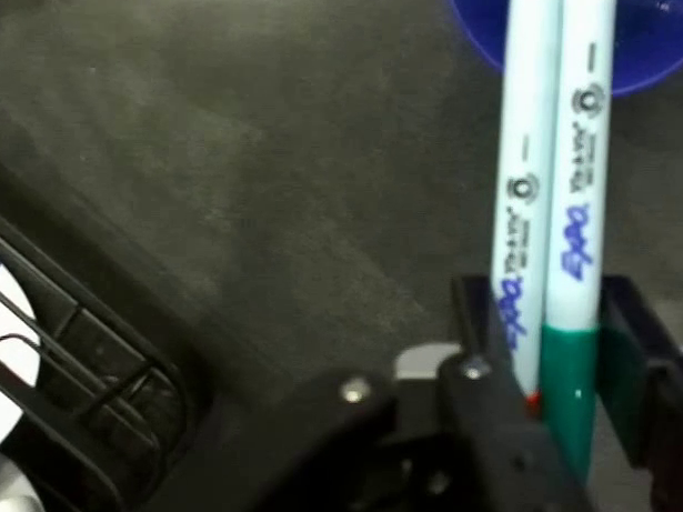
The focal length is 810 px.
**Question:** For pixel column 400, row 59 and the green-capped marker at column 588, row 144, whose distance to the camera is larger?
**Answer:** pixel column 400, row 59

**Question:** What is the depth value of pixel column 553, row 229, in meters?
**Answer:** about 0.152 m

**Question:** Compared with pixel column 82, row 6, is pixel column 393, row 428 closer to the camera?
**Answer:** yep

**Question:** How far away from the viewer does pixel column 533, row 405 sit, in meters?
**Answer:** about 0.155 m

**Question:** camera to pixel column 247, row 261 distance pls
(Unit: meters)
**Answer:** about 0.368 m

